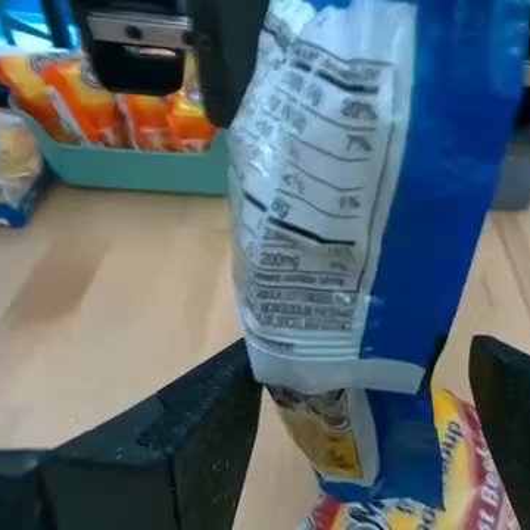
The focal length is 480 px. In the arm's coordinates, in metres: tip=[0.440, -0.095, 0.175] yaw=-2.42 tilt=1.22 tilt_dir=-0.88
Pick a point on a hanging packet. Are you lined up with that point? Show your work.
Hanging packet: at (339, 192)
Where the gripper would land, going straight down: (365, 352)
Gap right in the picture: about -0.012 m
Gap up in the picture: about -0.009 m (measured in the arm's xy plane; from this camera angle, the point appears above the landing spot)
Picture right, in the arm's axes = (cos(yaw), sin(yaw)) = (cos(-2.42), sin(-2.42)) = (-0.751, -0.661)
Picture up, in the arm's axes = (-sin(yaw), cos(yaw)) = (0.661, -0.751)
Move = gap right * picture right + gap up * picture up = -0.012 * (-0.751, -0.661) + (-0.009) * (0.661, -0.751) = (0.003, 0.015) m
Target = tip + move = (0.440, -0.095) + (0.003, 0.015) = (0.443, -0.080) m
Length of the move = sqrt(0.003^2 + 0.015^2) = 0.015 m
Lined up (within 0.02 m)? 0.015 < 0.02, so yes
